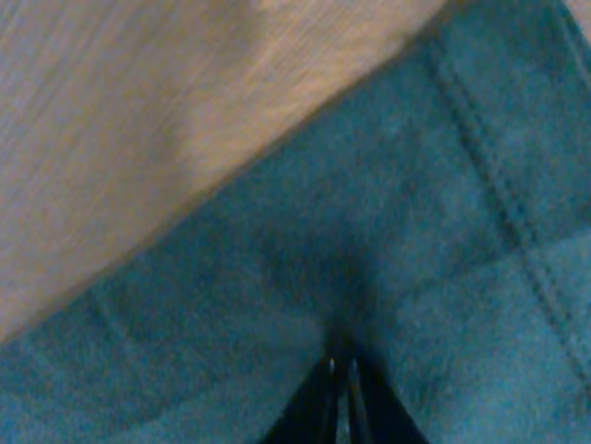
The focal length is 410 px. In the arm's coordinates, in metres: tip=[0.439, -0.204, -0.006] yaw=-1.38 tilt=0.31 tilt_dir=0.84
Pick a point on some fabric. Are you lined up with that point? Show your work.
Fabric: at (321, 254)
Where the gripper would land: (346, 368)
Error right in the image: about -0.006 m
Error up in the image: about 0.028 m
Image right, in the arm's axes = (cos(yaw), sin(yaw)) = (cos(-1.38), sin(-1.38)) = (0.190, -0.982)
Image up, in the arm's axes = (-sin(yaw), cos(yaw)) = (0.982, 0.190)
Move = error right * image right + error up * image up = -0.006 * (0.190, -0.982) + 0.028 * (0.982, 0.190) = (0.026, 0.011) m
Goal = tip + move = (0.439, -0.204) + (0.026, 0.011) = (0.465, -0.193) m
Distance to move = sqrt(0.026^2 + 0.011^2) = 0.028 m
Lined up (within 0.02 m)? 0.028 >= 0.02, so no
